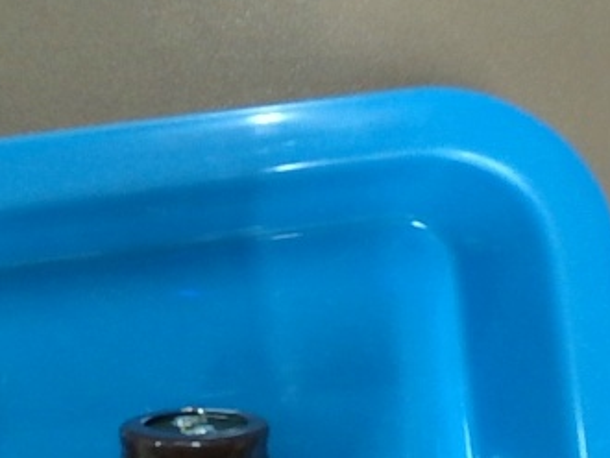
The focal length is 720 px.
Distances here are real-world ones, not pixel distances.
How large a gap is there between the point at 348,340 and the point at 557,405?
0.151 ft

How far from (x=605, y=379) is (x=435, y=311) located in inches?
1.57

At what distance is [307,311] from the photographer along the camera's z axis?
0.542ft

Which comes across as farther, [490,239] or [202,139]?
[490,239]

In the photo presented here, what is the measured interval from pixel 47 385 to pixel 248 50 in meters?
0.090

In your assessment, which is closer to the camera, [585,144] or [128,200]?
[128,200]

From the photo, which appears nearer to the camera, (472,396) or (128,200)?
(128,200)

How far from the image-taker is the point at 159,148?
13.2cm

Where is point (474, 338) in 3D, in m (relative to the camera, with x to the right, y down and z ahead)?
(0.039, 0.026, 0.167)

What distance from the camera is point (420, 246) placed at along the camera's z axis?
0.169 metres

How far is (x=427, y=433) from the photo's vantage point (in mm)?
169

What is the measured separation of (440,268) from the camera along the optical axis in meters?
0.170

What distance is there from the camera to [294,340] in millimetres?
165

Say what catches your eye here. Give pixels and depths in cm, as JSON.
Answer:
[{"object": "tray", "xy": [572, 296], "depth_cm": 14.4}]

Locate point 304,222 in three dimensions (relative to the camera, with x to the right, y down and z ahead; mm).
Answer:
(0, -1, 162)

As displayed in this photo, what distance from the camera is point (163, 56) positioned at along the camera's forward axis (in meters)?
0.165

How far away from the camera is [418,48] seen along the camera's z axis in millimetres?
173
